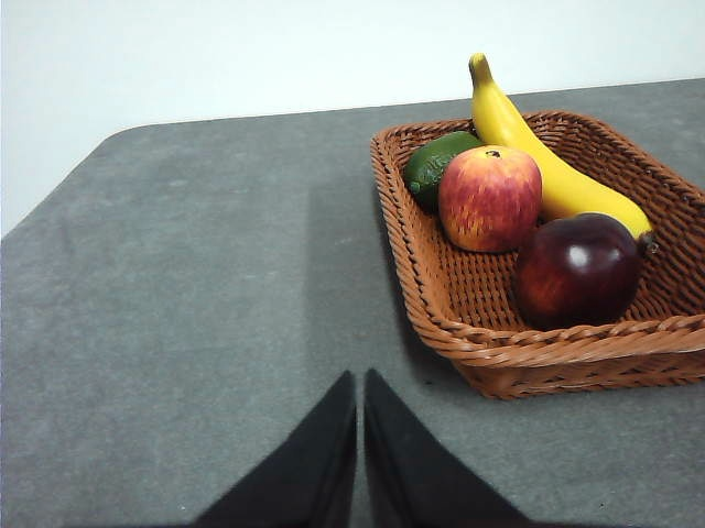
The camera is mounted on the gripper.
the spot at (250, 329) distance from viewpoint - 0.319 m
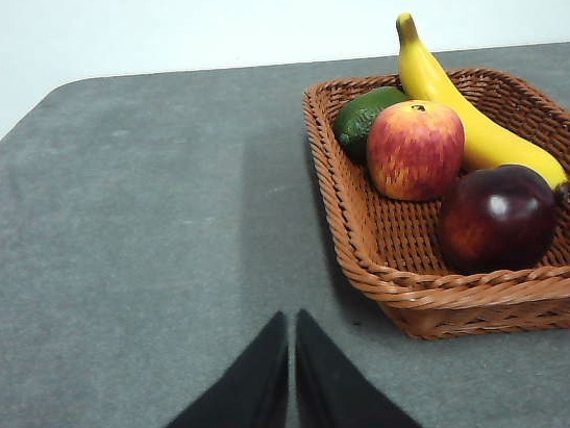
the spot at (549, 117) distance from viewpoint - 0.359 m
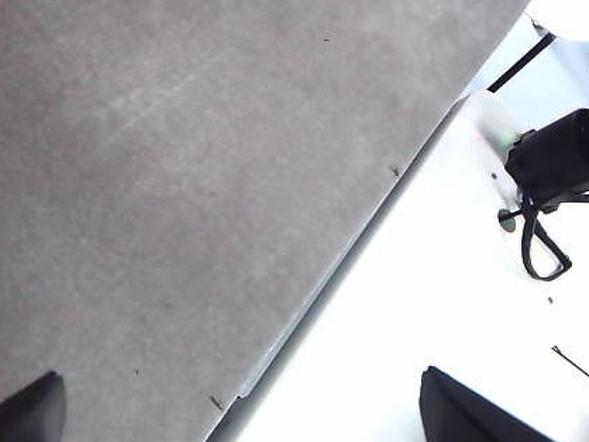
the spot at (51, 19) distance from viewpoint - 0.343 m
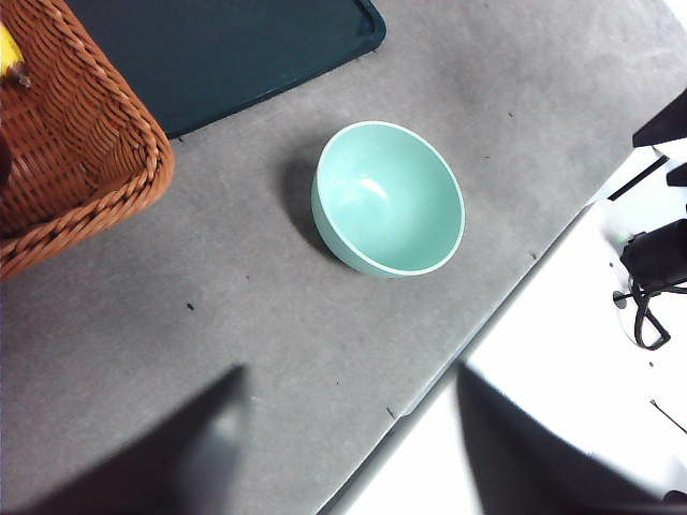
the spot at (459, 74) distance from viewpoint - 0.511 m
